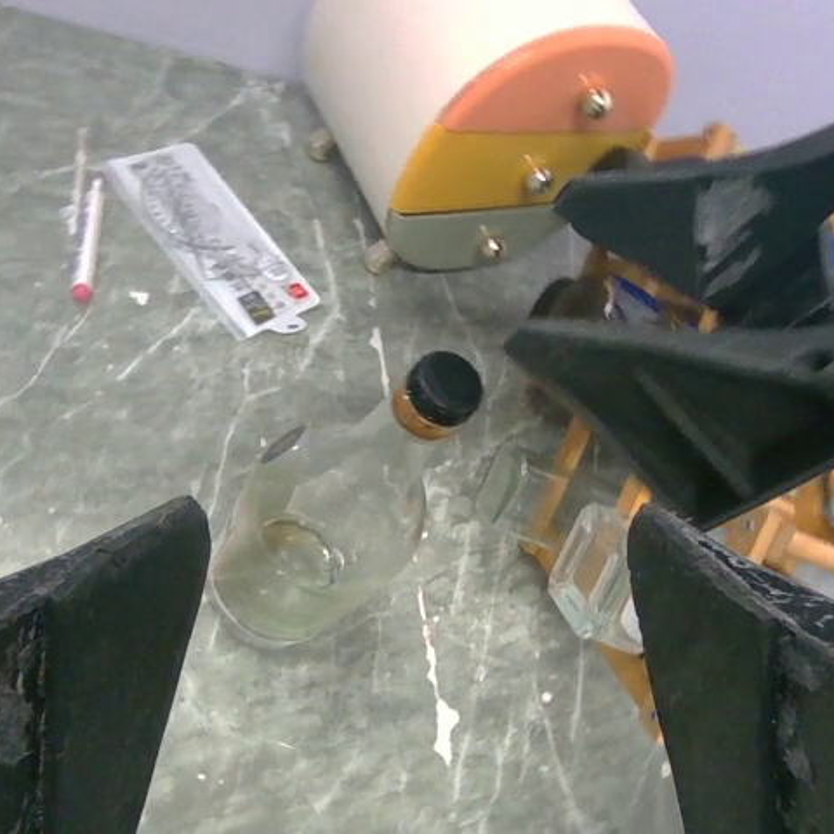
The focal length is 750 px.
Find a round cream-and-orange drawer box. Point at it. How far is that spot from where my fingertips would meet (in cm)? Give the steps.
Where the fingertips would meet: pixel (415, 510), depth ~ 14.9 cm
Round cream-and-orange drawer box: pixel (482, 94), depth ~ 46.4 cm
Forward = object depth - fingertip depth = 46.4 - 14.9 = 31.5 cm
Right of the fingertips ~ 2.8 cm
Down from the fingertips ~ -22.0 cm
Total distance = sqrt(forward**2 + right**2 + down**2) = sqrt(31.5**2 + 2.8**2 + (-22.0)**2) = 38.5 cm
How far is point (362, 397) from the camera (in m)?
0.569
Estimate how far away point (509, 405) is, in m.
0.632
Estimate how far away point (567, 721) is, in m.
0.520
